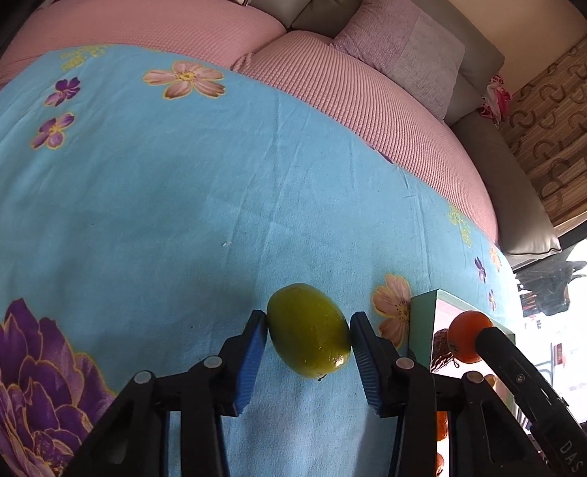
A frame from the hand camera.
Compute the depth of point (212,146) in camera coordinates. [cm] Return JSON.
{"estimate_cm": 17.5}
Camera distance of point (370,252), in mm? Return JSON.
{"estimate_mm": 209}
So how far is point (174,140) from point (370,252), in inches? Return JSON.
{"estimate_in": 7.5}
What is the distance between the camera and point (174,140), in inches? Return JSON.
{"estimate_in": 6.3}
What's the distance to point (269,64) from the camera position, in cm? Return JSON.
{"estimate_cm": 31.4}
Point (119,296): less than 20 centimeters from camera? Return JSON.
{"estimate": true}
